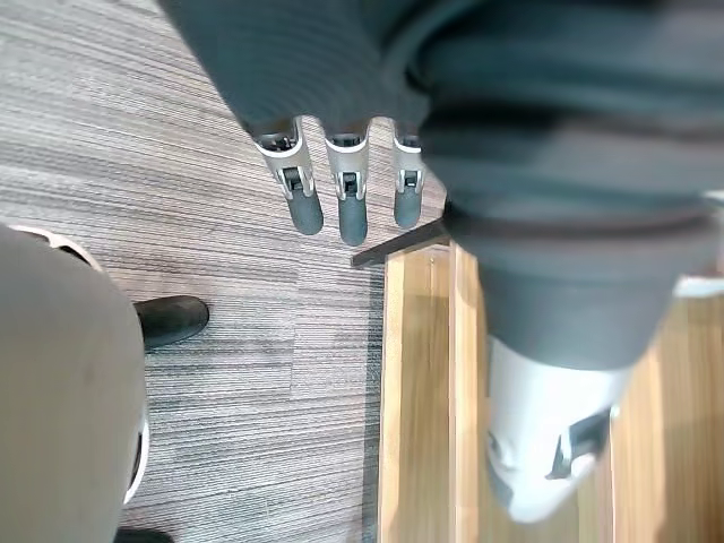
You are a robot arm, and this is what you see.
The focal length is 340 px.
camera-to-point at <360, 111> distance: 76 mm
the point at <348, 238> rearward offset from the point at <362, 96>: 110 mm
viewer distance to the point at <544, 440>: 76 mm
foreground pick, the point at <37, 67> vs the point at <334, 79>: the point at <334, 79>
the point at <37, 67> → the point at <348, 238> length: 559 mm
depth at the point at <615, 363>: 62 mm
